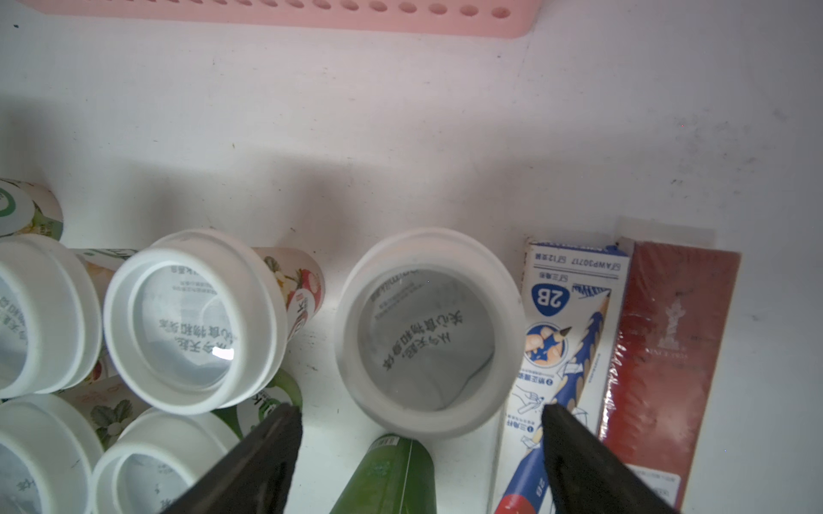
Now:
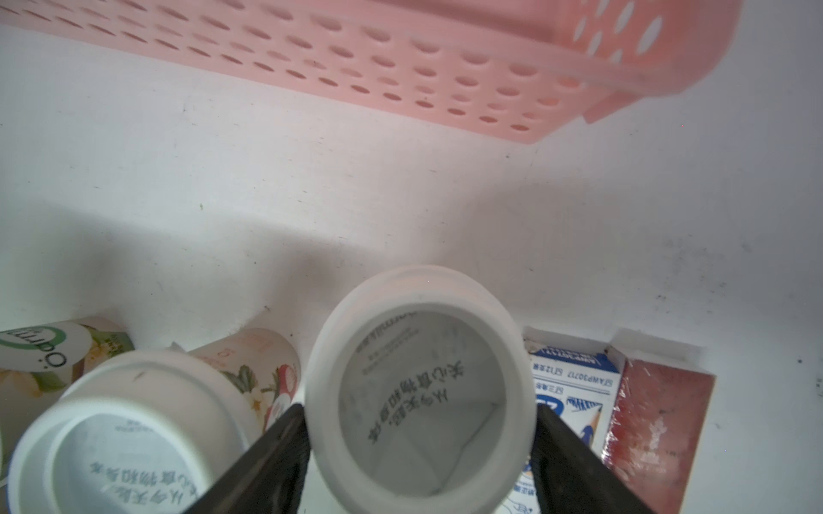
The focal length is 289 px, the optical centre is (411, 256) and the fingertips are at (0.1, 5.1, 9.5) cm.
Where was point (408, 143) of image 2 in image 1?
[402, 59]
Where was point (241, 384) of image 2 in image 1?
[267, 264]
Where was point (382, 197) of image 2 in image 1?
[383, 114]
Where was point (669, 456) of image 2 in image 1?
[691, 341]
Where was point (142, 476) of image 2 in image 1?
[194, 329]
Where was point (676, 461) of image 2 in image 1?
[699, 346]
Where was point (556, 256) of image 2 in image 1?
[555, 150]
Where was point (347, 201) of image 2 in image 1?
[352, 123]
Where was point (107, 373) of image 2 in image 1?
[165, 240]
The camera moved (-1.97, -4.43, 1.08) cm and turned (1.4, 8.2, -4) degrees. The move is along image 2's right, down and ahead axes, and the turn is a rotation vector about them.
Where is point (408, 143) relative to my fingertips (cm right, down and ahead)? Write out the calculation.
Match in image 1: (402, 59)
Lens distortion: small, but non-square pixels can throw off triangulation
Estimated depth ≈ 15.1 cm
Right of the camera ≈ -0.1 cm
Down from the camera ≈ -5.5 cm
From the fingertips = (right, down, depth) − fingertips = (-0.1, -5.5, 15.1) − (0.1, 5.1, 9.5) = (-0.2, -10.6, 5.6) cm
Between the fingers? no
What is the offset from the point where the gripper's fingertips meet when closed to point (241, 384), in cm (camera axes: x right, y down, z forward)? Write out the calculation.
Match in image 1: (267, 264)
Lens distortion: small
Without the rotation = (267, 264) rotated by (-1.4, -8.2, 4) degrees = (210, 260)
Parallax in y = 260 − 384 = -124 px
Pixels from centre = 260 − 256 = 4 px
Depth = (focal length × move down − pixels from centre × move ahead) / parallax = (289 × (-4.43) − 4 × 1.08) / (-124) = (-1280.27 − 4.32) / (-124) = -1284.59 / (-124) = 10.4 cm
Right of the camera ≈ -6.2 cm
Down from the camera ≈ 4.3 cm
From the fingertips = (right, down, depth) − fingertips = (-6.2, 4.3, 10.4) − (0.1, 5.1, 9.5) = (-6.3, -0.8, 0.9) cm
Between the fingers? no
